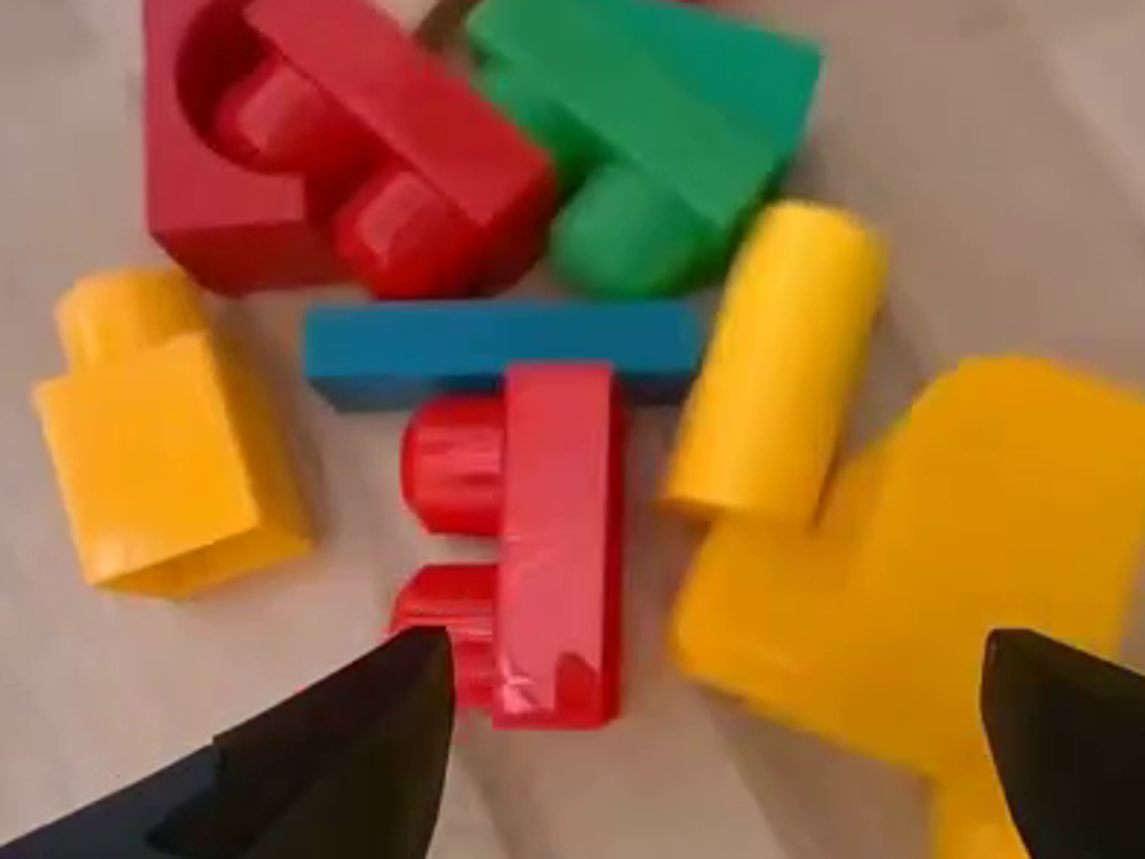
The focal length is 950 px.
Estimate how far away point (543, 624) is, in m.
0.156
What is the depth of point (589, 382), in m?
0.163
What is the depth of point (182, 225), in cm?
16.8
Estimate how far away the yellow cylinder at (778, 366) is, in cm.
17.8
